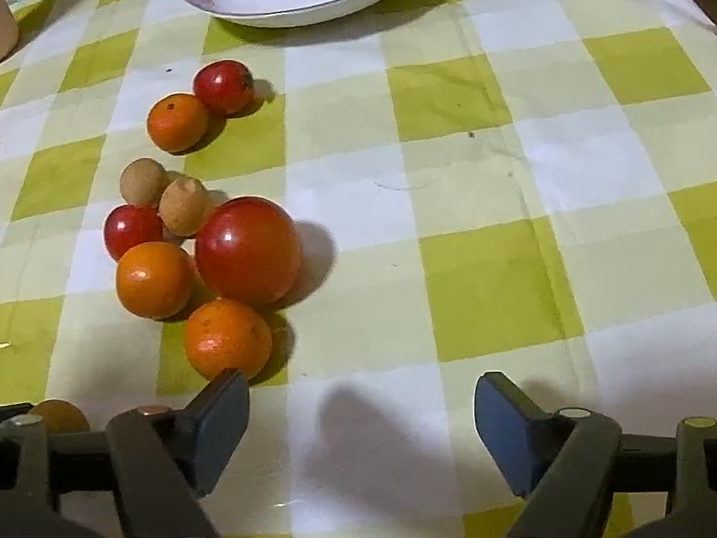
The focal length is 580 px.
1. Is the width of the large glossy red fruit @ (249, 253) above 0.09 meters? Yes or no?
No.
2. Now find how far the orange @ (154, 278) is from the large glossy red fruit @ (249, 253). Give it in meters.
Roughly 0.044 meters.
